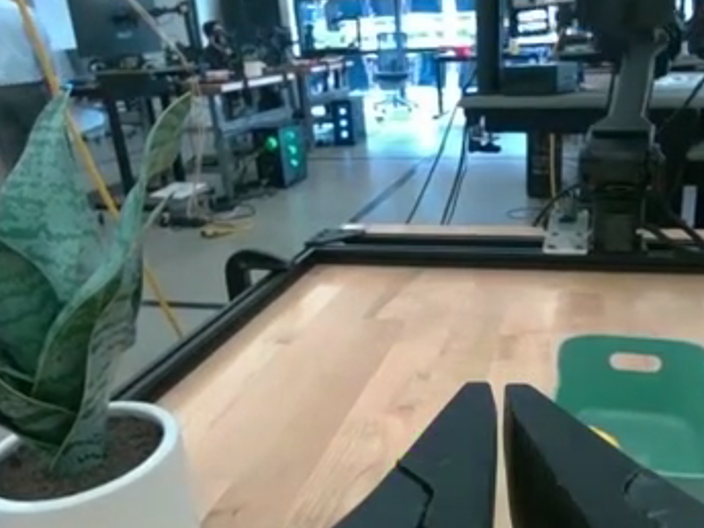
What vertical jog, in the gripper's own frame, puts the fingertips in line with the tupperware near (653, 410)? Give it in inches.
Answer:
Down 6.7 in.
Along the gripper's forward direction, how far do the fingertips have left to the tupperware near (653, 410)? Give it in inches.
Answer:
12.2 in.
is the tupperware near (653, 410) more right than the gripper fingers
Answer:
Yes.
